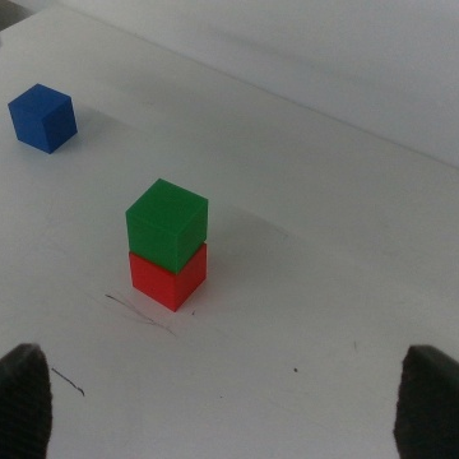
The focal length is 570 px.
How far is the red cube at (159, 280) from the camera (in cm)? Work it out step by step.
Actual size ≈ 6.8 cm
Endpoints: (133, 284), (205, 275)
Size in pixels = √((205 − 133)² + (284 − 275)²) = 73 px
Distance = focal length × actual size / size in pixels = 570 × 6.8 / 73 = 53.1 cm
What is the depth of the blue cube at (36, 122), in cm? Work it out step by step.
Actual size ≈ 8.2 cm
Endpoints: (16, 137), (71, 99)
Size in pixels = √((71 − 16)² + (137 − 99)²) = 67 px
Distance = focal length × actual size / size in pixels = 570 × 8.2 / 67 = 69.8 cm
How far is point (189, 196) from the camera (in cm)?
48.0
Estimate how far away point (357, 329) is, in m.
0.52
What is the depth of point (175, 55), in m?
0.83
